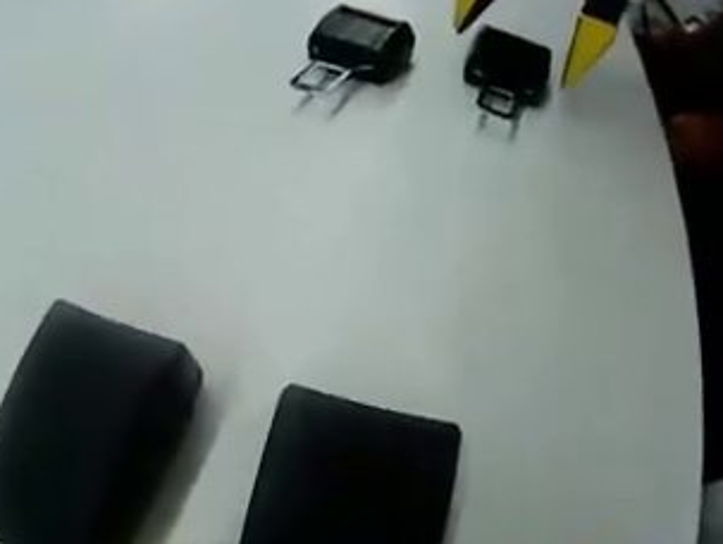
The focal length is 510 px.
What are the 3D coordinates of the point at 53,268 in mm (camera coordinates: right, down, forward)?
(-118, -4, 169)

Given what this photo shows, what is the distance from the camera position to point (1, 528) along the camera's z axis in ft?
0.315

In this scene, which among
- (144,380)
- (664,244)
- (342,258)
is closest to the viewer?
(144,380)

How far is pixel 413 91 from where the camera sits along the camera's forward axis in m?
0.265

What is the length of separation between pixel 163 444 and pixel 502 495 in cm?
10.5

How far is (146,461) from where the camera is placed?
4.71 inches

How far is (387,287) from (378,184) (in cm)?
5.3

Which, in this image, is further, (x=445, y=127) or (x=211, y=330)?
(x=445, y=127)

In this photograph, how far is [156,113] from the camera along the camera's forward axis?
229 millimetres

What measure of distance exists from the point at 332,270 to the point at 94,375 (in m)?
0.094

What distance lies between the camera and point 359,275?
7.36 inches

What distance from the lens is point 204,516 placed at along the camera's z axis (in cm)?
12.9

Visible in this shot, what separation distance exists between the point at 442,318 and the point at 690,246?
0.533 feet

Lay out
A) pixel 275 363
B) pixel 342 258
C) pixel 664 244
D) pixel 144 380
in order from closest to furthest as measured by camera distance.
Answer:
pixel 144 380 < pixel 275 363 < pixel 342 258 < pixel 664 244

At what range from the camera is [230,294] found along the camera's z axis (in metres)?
0.174

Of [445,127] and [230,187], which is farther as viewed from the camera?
[445,127]

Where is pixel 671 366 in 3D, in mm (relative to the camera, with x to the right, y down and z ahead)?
(134, 37, 185)

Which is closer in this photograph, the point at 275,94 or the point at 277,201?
the point at 277,201

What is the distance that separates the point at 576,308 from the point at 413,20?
0.234 metres

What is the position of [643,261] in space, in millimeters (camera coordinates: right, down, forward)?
(136, -8, 217)

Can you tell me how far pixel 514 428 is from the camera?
0.525 ft

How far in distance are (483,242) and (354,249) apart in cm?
5.5

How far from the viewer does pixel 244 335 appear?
0.545 ft
